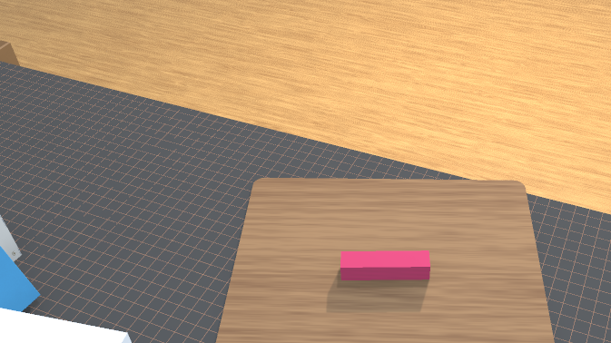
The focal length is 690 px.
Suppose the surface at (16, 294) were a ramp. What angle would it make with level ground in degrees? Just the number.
67
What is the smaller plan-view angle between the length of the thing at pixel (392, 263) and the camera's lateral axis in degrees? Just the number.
4
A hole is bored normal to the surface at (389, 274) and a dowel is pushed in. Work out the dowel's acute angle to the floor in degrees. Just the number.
0
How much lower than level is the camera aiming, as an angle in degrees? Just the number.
40
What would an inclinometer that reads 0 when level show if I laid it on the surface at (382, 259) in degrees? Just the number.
0
